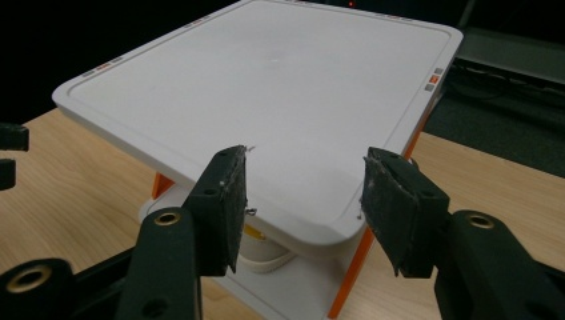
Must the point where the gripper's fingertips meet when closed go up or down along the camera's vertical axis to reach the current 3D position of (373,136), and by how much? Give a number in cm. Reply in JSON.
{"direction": "up", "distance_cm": 2.2}

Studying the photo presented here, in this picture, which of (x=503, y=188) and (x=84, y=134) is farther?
(x=84, y=134)

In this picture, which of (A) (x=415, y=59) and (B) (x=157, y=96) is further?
(A) (x=415, y=59)

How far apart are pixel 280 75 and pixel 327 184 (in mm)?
114

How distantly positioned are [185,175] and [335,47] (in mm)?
177

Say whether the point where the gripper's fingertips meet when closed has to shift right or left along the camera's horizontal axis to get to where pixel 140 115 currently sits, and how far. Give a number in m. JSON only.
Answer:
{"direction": "left", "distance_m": 0.104}

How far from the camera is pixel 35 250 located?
0.312m

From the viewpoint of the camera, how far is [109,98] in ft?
0.694

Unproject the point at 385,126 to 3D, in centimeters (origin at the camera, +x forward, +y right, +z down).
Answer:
(17.5, 6.3, -2.1)

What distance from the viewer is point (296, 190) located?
143 mm

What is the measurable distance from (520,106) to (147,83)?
1.691 m

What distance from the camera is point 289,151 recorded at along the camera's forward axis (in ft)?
0.536

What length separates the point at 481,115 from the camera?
132.4 cm

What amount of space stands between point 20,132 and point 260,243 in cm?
23.3

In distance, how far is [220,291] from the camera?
27.2 centimetres

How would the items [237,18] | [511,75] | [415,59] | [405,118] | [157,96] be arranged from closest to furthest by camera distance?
[405,118]
[157,96]
[415,59]
[237,18]
[511,75]

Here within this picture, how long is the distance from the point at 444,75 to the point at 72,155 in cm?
47.4

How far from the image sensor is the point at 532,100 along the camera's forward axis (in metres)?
1.383

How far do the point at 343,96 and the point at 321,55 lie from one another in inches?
2.44

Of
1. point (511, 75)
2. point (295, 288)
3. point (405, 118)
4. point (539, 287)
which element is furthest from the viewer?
point (511, 75)

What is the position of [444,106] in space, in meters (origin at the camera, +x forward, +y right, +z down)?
(1.390, 0.788, -0.265)

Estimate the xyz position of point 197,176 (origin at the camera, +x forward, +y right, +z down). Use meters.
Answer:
(0.145, -0.042, 0.008)

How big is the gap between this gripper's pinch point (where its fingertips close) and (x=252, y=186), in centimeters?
4.2

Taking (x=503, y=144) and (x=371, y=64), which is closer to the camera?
(x=371, y=64)

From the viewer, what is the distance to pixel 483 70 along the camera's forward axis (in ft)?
5.060

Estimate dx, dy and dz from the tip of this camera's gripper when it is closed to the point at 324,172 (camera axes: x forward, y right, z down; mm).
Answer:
(38, 13, -2)

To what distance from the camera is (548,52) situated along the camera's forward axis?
3.745 ft
